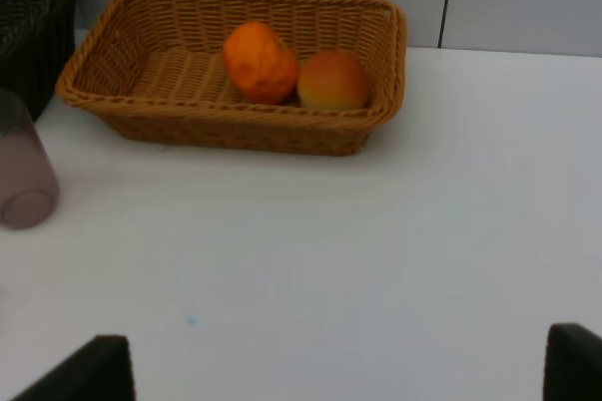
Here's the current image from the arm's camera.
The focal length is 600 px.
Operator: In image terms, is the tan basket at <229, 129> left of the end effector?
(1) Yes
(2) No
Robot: (1) Yes
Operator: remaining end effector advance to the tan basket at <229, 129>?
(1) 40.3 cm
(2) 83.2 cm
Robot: (1) 40.3 cm
